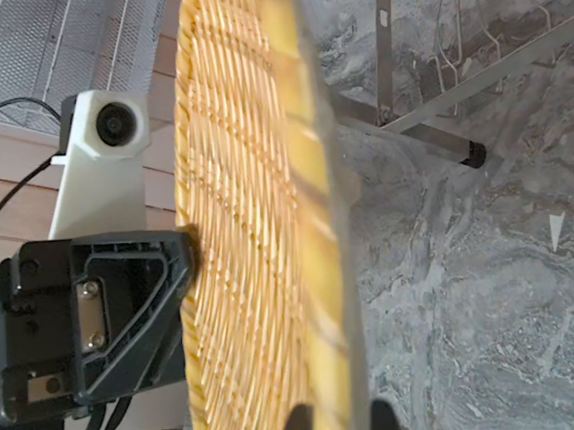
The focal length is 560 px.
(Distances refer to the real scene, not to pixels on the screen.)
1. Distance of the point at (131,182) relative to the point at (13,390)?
roughly 98mm
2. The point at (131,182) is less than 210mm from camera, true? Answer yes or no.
no
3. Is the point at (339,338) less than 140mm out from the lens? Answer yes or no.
yes
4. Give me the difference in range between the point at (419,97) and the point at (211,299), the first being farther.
roughly 216mm
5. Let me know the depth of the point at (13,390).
roughly 261mm
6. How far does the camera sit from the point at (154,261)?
roughly 246mm
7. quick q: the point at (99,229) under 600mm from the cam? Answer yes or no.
yes
